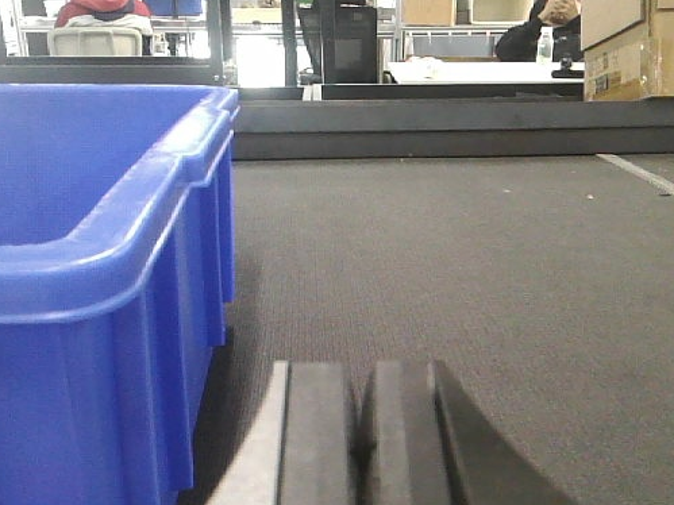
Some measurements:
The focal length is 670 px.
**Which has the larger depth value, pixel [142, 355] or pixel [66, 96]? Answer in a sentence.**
Pixel [66, 96] is further away.

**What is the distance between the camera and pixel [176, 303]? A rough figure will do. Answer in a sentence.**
It's about 26 cm away.

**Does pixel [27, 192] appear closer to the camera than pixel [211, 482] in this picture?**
no

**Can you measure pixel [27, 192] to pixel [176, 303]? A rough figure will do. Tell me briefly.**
About 29 cm.

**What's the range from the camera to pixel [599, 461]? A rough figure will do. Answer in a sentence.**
The depth is 34 cm.

